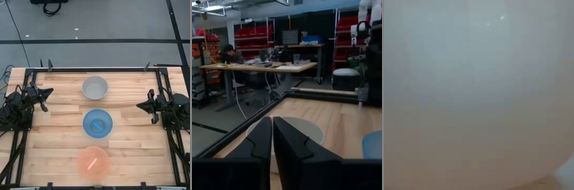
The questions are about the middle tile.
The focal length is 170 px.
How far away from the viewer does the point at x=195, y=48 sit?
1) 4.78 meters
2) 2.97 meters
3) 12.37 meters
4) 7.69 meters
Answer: 2
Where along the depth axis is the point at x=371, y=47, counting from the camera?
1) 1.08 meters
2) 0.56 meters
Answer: 2
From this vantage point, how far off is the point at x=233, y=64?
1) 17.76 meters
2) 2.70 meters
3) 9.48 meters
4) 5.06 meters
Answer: 2
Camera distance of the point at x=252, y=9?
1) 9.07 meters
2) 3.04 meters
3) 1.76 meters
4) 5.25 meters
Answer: 4
